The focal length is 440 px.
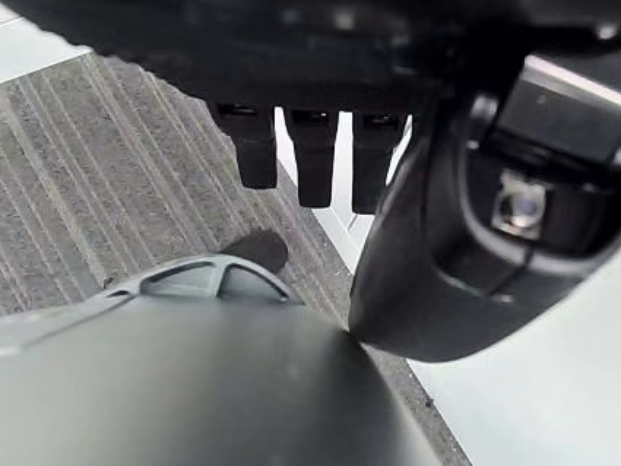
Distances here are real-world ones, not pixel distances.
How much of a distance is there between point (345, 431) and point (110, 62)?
70.9 centimetres

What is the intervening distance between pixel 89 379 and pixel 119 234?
540 mm

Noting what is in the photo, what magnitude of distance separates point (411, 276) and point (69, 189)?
2.174ft

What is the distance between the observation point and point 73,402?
12.1cm

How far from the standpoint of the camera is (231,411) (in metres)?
0.113

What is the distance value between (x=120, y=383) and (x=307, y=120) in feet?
0.280

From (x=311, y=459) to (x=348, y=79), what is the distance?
7.4 cm

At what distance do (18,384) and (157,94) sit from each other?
2.029ft

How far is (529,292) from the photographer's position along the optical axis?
0.177 ft

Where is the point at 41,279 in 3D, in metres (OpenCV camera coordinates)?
(-0.328, 0.056, 0.619)

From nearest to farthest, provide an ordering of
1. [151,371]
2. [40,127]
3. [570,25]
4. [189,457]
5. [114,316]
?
[570,25] → [189,457] → [151,371] → [114,316] → [40,127]

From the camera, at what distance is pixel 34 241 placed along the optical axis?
626 mm

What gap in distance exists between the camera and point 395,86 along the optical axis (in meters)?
0.066

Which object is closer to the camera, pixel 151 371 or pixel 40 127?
pixel 151 371

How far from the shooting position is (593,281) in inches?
7.68

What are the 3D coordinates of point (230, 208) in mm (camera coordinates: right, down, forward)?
(-111, -37, 658)

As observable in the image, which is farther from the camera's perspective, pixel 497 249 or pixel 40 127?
pixel 40 127

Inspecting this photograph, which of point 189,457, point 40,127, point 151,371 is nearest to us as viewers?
point 189,457

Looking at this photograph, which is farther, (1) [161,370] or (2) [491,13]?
(1) [161,370]

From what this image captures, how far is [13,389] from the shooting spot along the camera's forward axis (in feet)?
0.423

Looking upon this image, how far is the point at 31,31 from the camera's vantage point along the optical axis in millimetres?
641

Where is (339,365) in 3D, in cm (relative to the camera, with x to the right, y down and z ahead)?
(1.0, 4.2, 14.4)

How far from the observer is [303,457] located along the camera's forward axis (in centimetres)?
9.4
